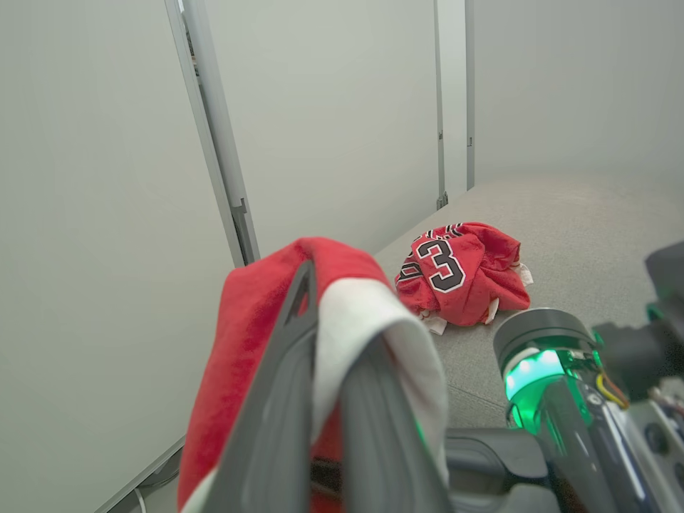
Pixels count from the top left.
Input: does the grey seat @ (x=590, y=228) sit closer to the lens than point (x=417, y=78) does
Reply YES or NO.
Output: YES
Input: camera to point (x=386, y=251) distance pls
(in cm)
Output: approximately 77cm
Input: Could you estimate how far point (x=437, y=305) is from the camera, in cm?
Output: approximately 45cm
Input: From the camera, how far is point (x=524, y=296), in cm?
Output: approximately 46cm
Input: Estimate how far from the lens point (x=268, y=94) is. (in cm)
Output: approximately 76cm
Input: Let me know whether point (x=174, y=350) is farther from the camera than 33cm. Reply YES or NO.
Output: YES
